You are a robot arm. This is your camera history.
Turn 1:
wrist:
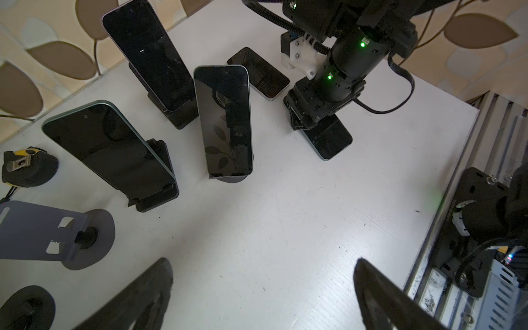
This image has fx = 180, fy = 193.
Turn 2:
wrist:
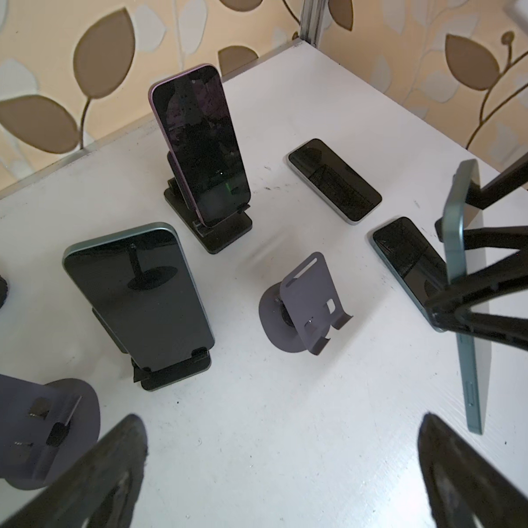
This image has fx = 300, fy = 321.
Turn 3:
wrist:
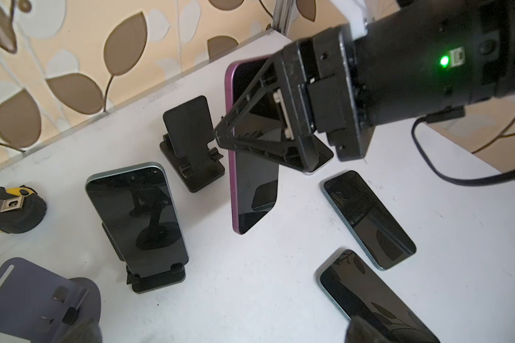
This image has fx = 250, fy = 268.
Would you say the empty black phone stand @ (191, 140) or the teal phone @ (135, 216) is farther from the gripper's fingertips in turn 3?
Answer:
the empty black phone stand
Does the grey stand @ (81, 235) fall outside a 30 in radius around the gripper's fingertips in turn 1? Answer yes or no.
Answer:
no
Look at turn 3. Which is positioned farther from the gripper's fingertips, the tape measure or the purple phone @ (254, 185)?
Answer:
the tape measure
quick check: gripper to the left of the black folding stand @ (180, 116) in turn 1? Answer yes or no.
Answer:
no
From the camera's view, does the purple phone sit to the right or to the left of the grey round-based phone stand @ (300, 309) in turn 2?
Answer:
left
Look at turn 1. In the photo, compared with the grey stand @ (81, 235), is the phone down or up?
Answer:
up
